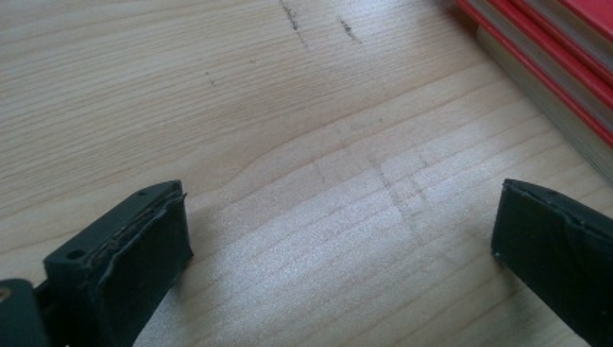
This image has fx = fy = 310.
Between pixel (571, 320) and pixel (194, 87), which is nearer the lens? pixel (571, 320)
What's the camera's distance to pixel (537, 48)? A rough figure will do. 4 inches
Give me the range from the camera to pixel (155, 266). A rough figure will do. 3 inches
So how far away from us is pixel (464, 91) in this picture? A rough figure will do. 5 inches
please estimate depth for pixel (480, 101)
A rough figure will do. 5 inches
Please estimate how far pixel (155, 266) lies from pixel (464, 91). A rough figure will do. 5 inches
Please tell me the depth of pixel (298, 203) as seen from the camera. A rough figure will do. 4 inches
